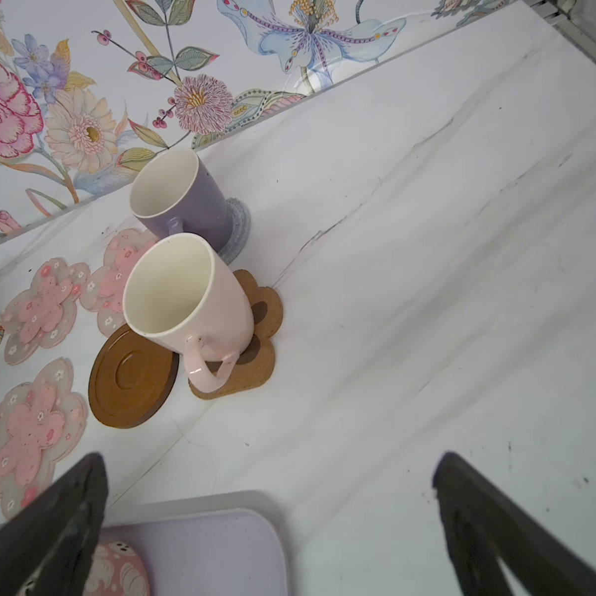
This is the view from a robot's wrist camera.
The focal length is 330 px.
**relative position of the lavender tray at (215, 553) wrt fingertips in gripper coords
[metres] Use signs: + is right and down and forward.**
(-0.037, 0.197, 0.077)

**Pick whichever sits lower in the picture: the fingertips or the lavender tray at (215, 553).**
the lavender tray at (215, 553)

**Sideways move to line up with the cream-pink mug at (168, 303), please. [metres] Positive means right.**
-0.081

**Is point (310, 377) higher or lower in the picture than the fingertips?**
higher

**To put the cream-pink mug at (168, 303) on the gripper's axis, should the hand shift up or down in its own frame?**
down

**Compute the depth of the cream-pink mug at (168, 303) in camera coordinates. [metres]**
0.286

